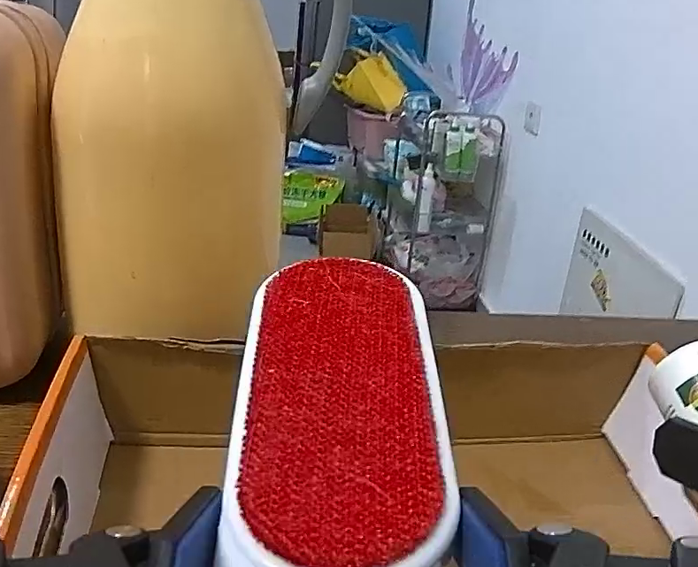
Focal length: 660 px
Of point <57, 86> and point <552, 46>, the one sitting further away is point <552, 46>.
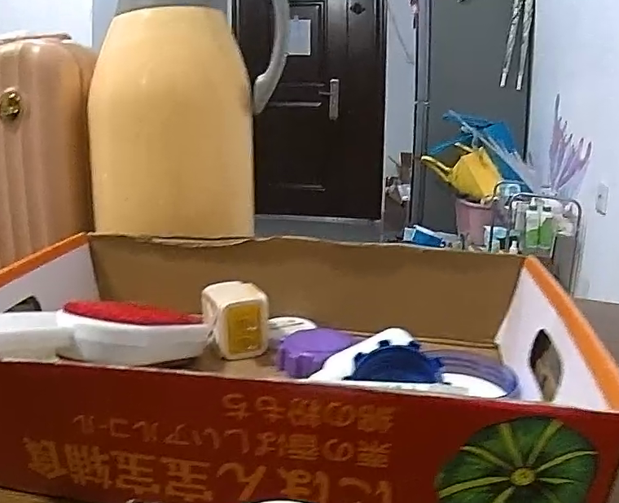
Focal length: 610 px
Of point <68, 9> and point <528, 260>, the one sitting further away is point <68, 9>.
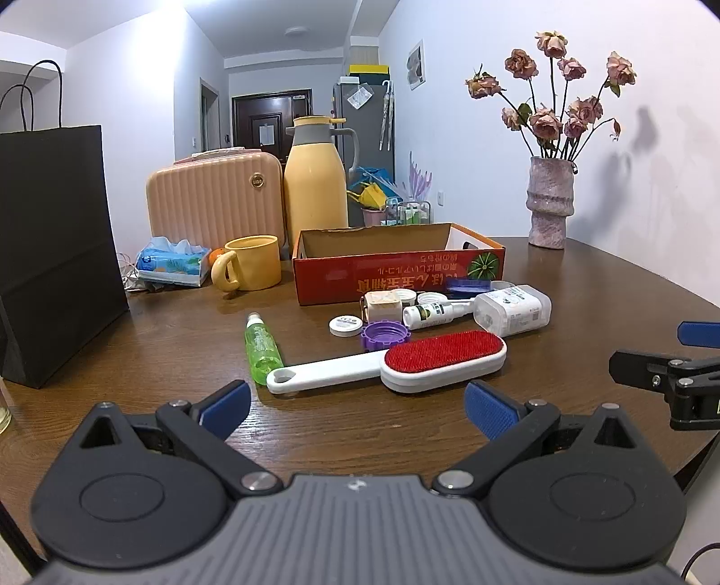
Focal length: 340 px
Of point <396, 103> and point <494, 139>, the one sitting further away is point <396, 103>.
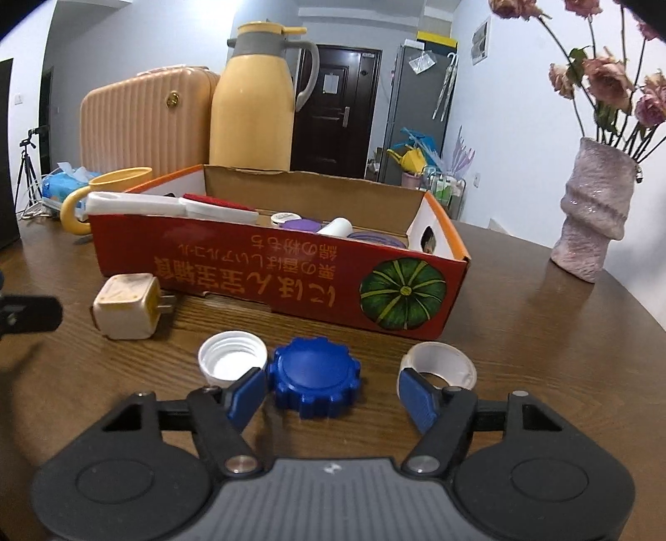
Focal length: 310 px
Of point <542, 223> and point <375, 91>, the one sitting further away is point <375, 91>.
